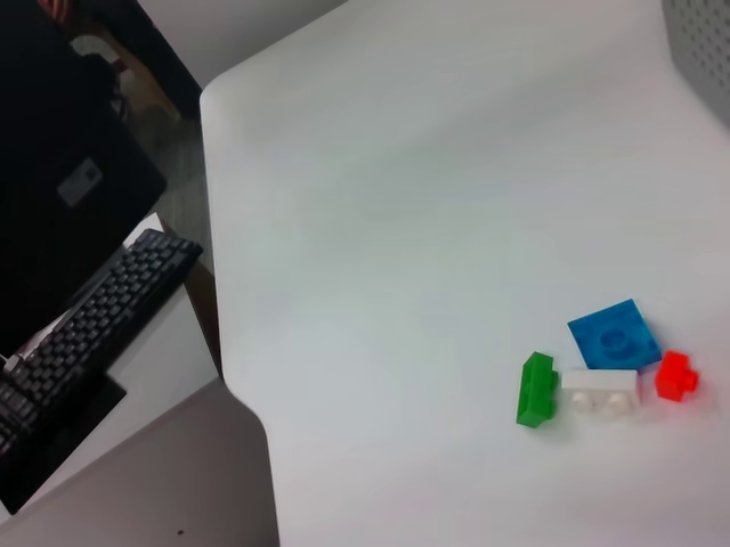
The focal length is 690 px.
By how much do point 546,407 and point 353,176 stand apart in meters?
0.246

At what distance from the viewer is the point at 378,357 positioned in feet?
1.264

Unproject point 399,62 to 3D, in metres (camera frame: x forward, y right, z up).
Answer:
(0.564, 0.022, 0.175)

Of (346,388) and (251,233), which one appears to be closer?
(346,388)

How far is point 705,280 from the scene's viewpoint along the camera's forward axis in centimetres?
32.7

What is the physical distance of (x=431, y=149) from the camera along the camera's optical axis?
0.476 metres

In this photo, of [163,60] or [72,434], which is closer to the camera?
[72,434]

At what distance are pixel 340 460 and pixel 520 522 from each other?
9.9 cm

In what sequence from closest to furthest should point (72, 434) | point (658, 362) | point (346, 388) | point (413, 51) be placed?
point (658, 362) < point (346, 388) < point (413, 51) < point (72, 434)

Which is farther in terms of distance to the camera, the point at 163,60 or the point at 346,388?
the point at 163,60

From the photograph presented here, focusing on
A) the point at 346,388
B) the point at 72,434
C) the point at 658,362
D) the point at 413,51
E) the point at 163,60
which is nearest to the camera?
the point at 658,362

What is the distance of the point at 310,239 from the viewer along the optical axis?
18.65 inches

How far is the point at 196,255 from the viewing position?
865 millimetres

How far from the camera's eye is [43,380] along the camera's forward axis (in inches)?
31.74

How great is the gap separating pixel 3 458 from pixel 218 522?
9.75 inches

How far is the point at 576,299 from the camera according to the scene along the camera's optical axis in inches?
13.85

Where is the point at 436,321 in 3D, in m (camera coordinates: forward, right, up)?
(0.383, 0.036, -0.025)

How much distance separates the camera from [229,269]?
494mm

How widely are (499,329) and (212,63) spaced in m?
0.512

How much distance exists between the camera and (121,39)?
7.232 feet

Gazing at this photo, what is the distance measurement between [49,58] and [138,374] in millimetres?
342

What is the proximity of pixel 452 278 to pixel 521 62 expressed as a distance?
0.623ft

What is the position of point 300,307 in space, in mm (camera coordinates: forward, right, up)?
(438, -45, -19)
